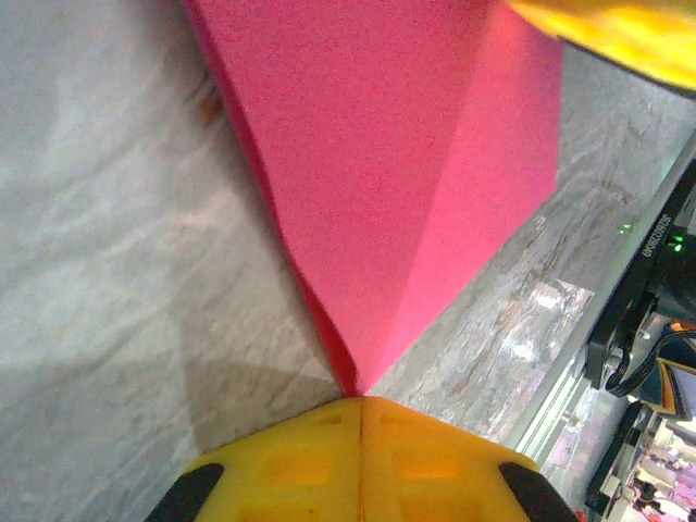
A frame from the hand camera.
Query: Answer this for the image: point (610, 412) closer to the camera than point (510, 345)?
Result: No.
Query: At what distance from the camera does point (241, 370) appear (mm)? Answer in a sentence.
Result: I'd estimate 67 millimeters.
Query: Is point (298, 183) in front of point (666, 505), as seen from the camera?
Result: Yes.
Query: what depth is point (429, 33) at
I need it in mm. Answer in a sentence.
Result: Point (429, 33) sits about 71 millimeters away.
